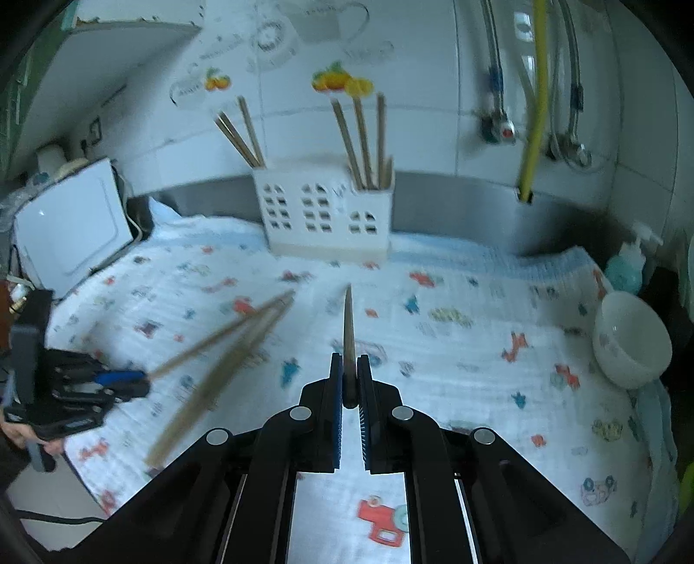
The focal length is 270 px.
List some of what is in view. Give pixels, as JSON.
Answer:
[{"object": "teal soap bottle", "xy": [626, 265]}, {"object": "white bowl", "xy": [630, 339]}, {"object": "white appliance", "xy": [71, 225]}, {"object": "chopstick", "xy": [347, 320]}]

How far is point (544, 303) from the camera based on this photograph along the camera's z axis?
11.31 inches

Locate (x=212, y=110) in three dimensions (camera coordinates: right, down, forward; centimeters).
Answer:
(-26.0, -36.0, 38.0)

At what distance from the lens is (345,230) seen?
355 millimetres

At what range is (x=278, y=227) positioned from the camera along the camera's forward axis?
381 millimetres

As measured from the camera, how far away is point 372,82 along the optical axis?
1.031ft

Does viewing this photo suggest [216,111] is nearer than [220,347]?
No

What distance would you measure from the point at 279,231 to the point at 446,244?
26.6 cm

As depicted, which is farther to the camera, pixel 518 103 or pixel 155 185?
pixel 155 185

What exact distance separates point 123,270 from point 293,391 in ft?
1.60

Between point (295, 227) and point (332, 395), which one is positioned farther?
point (295, 227)

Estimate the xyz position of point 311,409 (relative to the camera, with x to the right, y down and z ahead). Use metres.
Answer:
(-0.012, 0.038, 0.082)

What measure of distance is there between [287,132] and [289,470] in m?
0.48

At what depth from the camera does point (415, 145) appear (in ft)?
1.20

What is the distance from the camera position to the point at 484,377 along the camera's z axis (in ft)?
0.71

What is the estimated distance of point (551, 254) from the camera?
355mm

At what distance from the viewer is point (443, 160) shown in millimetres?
367

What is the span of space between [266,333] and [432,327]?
17.7 centimetres
